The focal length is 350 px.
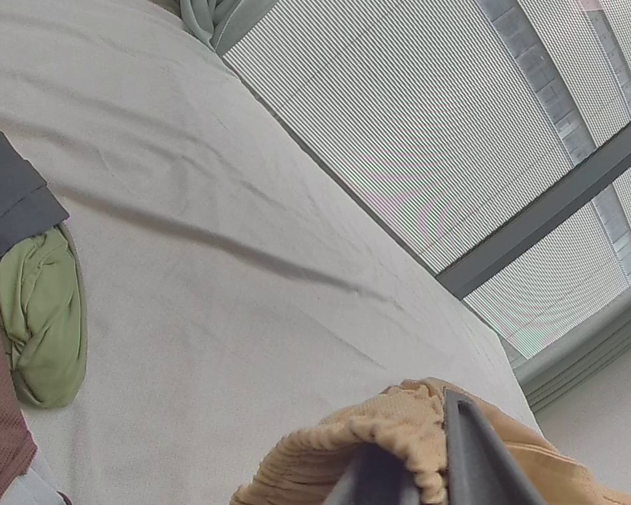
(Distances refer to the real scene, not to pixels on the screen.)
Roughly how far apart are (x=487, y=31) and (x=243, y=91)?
0.85 m

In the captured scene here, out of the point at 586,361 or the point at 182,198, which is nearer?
the point at 182,198

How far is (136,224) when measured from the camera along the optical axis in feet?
1.40

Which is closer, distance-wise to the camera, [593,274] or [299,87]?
[299,87]

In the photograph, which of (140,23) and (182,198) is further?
(140,23)

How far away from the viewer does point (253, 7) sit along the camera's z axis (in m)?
0.92

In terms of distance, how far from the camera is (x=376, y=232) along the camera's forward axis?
117.0 centimetres

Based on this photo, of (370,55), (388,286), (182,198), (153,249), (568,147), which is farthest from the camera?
(568,147)

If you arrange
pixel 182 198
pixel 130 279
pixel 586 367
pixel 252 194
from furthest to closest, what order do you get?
1. pixel 586 367
2. pixel 252 194
3. pixel 182 198
4. pixel 130 279

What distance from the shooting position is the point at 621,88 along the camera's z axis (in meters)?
0.97

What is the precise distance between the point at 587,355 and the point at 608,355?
0.559 feet

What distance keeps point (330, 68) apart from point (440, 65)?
380 mm

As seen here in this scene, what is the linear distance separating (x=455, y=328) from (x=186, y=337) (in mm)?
966

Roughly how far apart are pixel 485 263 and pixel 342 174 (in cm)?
71.9

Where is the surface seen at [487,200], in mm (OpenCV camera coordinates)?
(711, -213, 1315)

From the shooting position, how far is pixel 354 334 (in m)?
0.64

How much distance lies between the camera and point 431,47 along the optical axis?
3.282 feet

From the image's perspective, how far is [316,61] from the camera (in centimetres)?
106.2

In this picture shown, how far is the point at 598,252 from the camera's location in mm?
1298

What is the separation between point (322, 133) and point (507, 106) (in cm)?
70.8

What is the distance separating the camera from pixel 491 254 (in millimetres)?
1357

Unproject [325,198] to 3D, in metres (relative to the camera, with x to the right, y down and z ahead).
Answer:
(0.026, -0.155, 0.994)

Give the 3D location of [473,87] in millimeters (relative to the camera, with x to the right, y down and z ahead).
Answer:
(543, -595, 1061)
